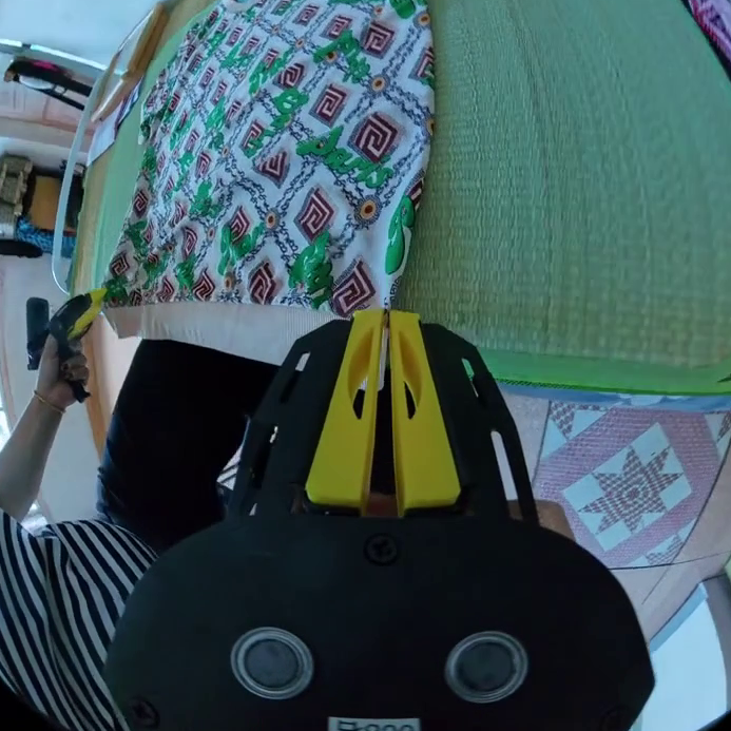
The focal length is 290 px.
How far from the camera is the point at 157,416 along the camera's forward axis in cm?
39.9

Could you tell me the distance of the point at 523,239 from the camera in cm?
17.7

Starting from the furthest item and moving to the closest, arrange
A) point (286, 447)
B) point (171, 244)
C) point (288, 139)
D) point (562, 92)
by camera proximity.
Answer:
1. point (171, 244)
2. point (288, 139)
3. point (562, 92)
4. point (286, 447)

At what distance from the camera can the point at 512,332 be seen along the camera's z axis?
193 millimetres

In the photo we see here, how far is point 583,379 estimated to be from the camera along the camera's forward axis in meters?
0.18

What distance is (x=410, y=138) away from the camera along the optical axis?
192 millimetres

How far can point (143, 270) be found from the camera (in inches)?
16.48

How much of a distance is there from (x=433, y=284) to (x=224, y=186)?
0.29 m

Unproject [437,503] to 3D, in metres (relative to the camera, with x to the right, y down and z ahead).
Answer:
(0.016, 0.032, 0.063)

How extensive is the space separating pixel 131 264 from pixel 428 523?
25.55 inches

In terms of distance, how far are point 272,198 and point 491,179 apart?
0.703 ft

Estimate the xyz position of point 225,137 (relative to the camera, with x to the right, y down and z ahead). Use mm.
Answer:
(-199, -299, 299)

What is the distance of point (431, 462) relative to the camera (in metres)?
0.07

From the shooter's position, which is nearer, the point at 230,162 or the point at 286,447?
the point at 286,447

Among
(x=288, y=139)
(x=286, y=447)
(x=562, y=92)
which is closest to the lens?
(x=286, y=447)

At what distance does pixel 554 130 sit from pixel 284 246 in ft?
0.85

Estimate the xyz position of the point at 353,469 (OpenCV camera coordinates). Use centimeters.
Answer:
(-0.3, 2.5, 6.9)

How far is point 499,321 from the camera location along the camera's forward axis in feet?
0.64

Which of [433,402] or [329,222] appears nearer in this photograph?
[433,402]

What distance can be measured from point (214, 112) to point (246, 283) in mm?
311

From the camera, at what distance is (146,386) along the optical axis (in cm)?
40.7

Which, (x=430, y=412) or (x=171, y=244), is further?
(x=171, y=244)

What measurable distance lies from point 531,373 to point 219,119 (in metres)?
0.50
